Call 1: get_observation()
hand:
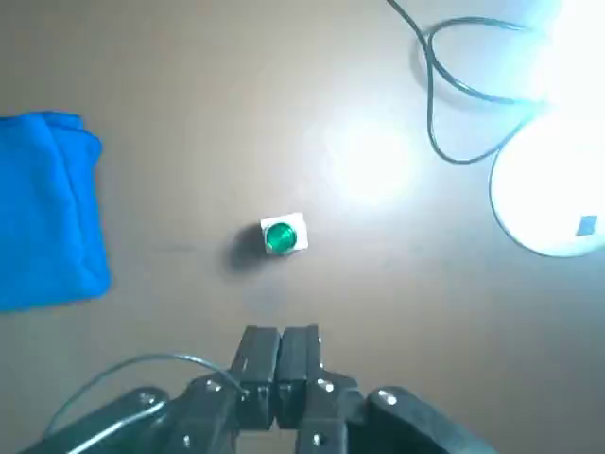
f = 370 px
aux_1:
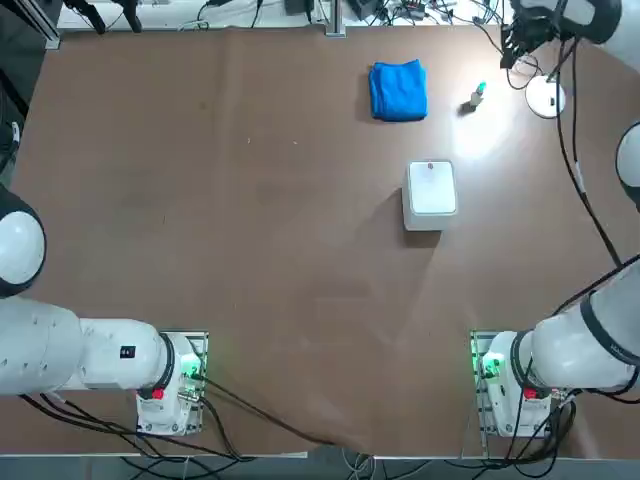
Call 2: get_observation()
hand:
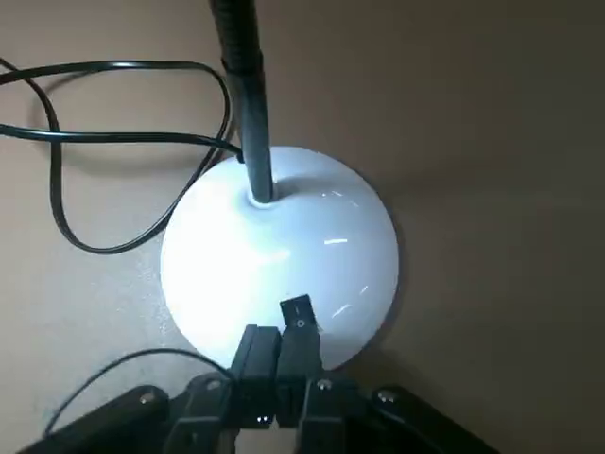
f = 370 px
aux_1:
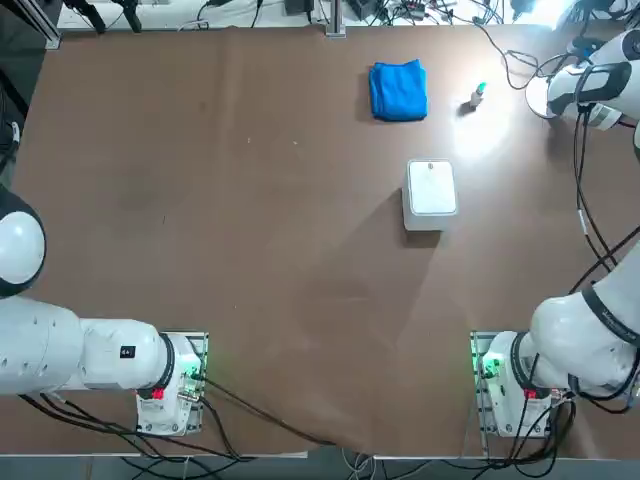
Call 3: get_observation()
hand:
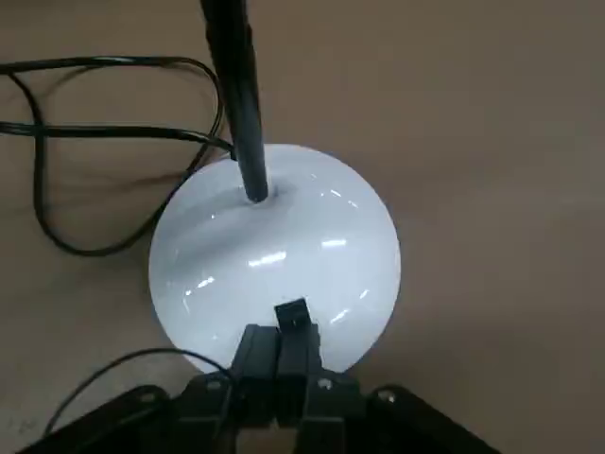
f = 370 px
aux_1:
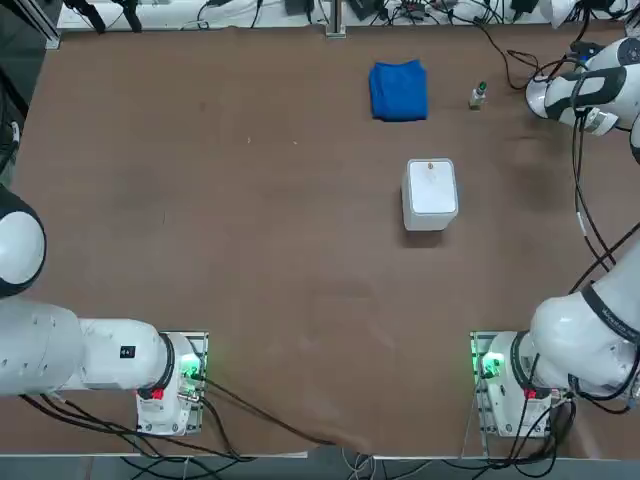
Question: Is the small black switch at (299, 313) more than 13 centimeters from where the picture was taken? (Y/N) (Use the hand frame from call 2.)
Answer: Y.

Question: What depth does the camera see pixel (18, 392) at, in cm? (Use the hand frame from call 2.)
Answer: 19.8 centimeters.

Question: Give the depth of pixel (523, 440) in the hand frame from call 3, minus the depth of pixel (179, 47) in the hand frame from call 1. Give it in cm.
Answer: -15.3 centimeters.

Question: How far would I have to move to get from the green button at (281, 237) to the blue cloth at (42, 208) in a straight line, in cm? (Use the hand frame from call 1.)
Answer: 22.7 centimeters.

